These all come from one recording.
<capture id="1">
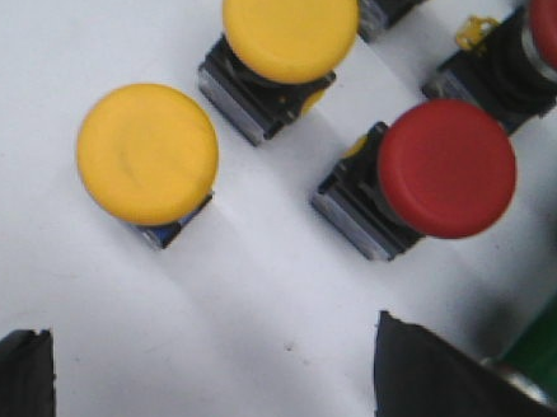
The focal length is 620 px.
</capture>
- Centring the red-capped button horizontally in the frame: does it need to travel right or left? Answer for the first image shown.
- left
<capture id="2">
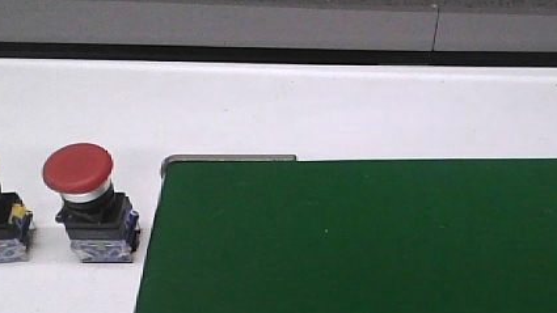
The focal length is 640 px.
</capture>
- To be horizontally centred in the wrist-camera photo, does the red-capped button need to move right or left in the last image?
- right
